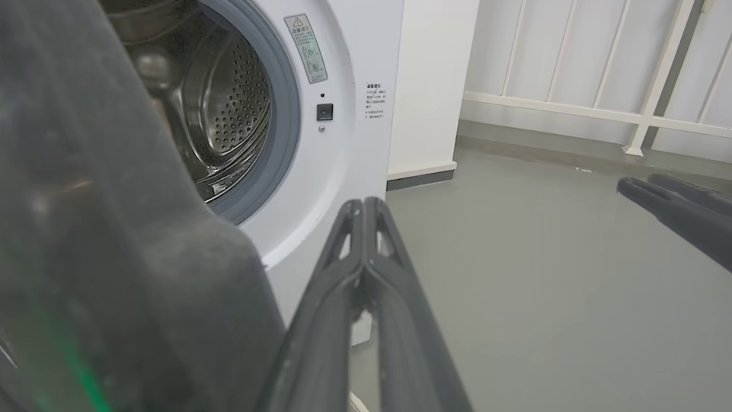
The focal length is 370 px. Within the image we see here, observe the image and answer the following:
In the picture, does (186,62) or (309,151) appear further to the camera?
(186,62)

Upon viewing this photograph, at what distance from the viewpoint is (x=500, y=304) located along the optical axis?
893 mm

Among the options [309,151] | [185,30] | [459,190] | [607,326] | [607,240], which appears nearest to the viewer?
[309,151]

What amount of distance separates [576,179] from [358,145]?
51.79 inches

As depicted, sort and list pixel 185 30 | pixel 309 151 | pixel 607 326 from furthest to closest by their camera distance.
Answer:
1. pixel 607 326
2. pixel 185 30
3. pixel 309 151

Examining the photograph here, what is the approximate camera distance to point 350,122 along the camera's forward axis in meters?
0.512

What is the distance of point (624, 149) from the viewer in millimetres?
1683

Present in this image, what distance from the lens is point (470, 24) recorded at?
120.8cm

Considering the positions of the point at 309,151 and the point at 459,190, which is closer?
the point at 309,151

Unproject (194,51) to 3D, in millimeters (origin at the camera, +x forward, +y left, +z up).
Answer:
(726, 340, 306)

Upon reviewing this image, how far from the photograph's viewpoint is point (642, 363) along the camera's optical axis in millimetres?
761

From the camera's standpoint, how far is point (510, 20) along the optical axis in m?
1.657

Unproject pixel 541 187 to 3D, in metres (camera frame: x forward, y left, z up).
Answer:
(1.431, -0.674, 0.070)

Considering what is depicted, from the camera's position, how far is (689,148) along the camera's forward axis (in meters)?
1.579

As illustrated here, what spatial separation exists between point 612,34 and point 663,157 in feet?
1.992

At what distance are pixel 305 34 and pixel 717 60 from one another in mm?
1787

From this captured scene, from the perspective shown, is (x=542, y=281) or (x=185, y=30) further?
(x=542, y=281)

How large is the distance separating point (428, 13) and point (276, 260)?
940mm

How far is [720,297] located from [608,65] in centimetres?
105.8

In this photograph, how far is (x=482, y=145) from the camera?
179.1cm

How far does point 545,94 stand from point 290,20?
1646mm

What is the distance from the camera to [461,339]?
79.9cm

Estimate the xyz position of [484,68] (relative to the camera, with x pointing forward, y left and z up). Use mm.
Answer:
(1810, -583, 677)
